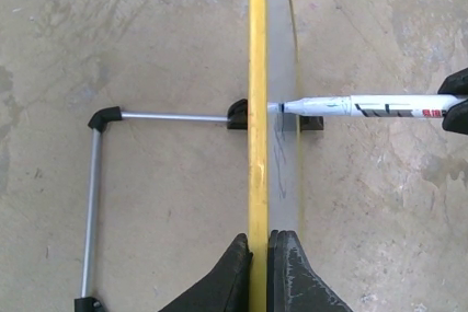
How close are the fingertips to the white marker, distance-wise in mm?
About 97 mm.
